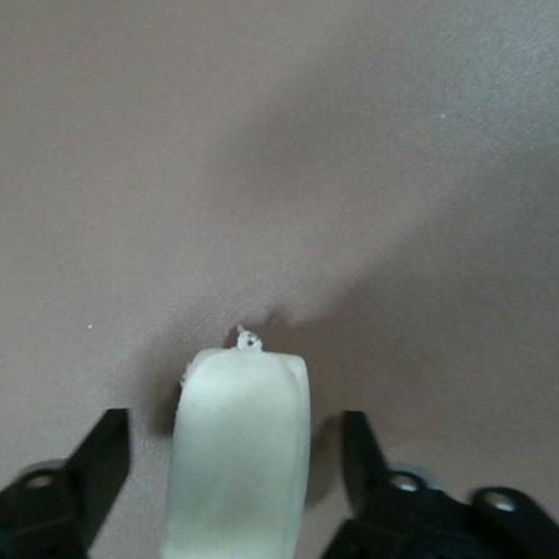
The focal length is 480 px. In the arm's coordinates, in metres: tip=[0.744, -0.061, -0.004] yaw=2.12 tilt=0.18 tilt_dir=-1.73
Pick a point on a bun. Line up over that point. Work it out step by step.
Bun: pixel (240, 452)
Spot straight below the gripper: (234, 448)
Offset right in the picture ≈ 0.011 m
Offset up in the picture ≈ 0.013 m
Picture right, in the arm's axes = (cos(yaw), sin(yaw)) = (cos(2.12), sin(2.12)) = (-0.522, 0.853)
Picture up, in the arm's axes = (-sin(yaw), cos(yaw)) = (-0.853, -0.522)
Move = offset right × picture right + offset up × picture up = 0.011 × (-0.522, 0.853) + 0.013 × (-0.853, -0.522) = (-0.017, 0.003) m
Target = tip + move = (0.744, -0.061) + (-0.017, 0.003) = (0.727, -0.058) m
Length of the move = √((-0.017)² + 0.003²) = 0.017 m
Lined up before moving (within 0.02 m)? 0.017 < 0.02, so yes
